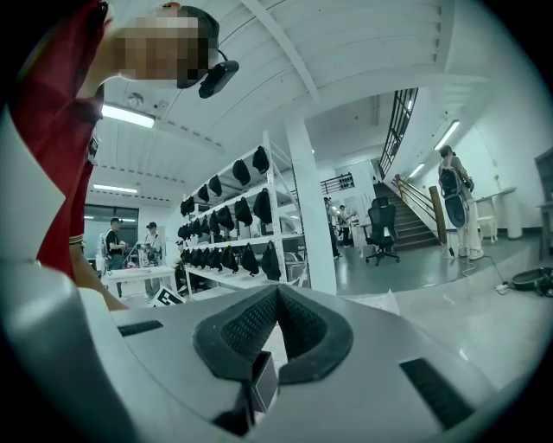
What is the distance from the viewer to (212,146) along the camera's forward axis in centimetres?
211.1

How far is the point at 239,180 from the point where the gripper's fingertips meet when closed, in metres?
1.23

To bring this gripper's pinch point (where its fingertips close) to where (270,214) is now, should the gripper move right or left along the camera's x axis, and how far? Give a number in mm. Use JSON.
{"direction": "left", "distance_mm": 58}

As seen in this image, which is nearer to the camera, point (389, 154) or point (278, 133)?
point (278, 133)

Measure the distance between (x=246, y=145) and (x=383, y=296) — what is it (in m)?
2.82

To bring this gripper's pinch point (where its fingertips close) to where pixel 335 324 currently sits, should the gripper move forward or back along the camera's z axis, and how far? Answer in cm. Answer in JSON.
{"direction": "back", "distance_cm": 5.1}

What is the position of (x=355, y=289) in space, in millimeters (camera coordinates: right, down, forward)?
(945, 849, 1355)

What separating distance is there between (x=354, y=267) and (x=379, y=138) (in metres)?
6.57

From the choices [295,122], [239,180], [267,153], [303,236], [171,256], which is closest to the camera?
[267,153]

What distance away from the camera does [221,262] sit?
1194 millimetres

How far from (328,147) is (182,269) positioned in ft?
24.08

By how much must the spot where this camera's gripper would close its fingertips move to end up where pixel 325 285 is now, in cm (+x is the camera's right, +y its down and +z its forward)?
(51.5, 65.1, 118.0)

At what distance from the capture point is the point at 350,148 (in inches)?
218.77

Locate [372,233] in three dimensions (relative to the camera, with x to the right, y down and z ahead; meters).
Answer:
(1.692, 0.235, 2.040)

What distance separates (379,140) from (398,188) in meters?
3.10

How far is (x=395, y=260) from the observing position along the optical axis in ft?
5.98

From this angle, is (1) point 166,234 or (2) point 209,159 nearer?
(2) point 209,159

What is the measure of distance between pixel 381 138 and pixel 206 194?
7695mm

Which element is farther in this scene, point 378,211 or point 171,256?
point 171,256

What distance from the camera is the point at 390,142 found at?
340.0 cm

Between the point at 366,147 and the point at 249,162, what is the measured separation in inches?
268.76

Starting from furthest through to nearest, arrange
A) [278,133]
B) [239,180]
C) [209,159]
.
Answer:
[209,159] > [278,133] > [239,180]

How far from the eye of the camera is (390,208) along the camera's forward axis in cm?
177.1

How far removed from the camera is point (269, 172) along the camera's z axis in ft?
3.41

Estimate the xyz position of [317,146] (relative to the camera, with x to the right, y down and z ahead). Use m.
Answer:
(1.873, -3.510, 5.637)

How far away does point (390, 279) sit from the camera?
128.2 centimetres

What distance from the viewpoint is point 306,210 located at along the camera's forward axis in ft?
4.49
